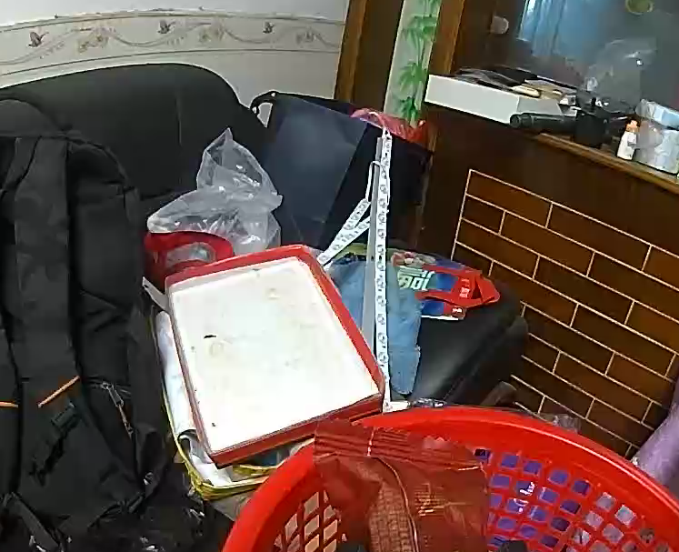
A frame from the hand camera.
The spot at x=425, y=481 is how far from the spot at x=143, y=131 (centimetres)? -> 96.6 cm.
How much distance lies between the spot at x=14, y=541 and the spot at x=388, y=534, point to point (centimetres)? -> 63.1 cm.
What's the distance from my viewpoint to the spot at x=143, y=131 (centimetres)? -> 94.7 cm.
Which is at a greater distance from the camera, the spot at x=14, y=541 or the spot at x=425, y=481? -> The spot at x=14, y=541.
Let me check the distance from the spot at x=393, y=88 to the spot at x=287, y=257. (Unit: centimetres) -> 73.0 cm.
